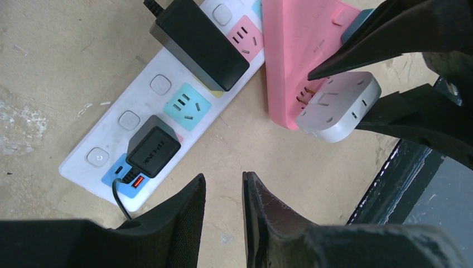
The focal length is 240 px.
### Turn the image a quarter turn counterclockwise. Which of the white plug or the white power strip seen at (89, 167) would then be further right?
the white power strip

### Say the white plug is blown leftward. Does it drift toward the middle or the edge of the image?
the middle

### Viewed upside down, would the pink triangular power strip seen at (306, 24) look lower in the photo than the white power strip seen at (89, 167)?
yes

### With x increasing rightward, is the step dx from the image centre to the white plug positive?
yes

### If the camera swivels sideways, in which direction, left or right, does the white power strip seen at (89, 167) get centred before it is lost?
left

### A horizontal line sweeps up the photo from the bottom edge. Which of the white plug or the pink triangular power strip seen at (306, 24) does it touch first?
the white plug

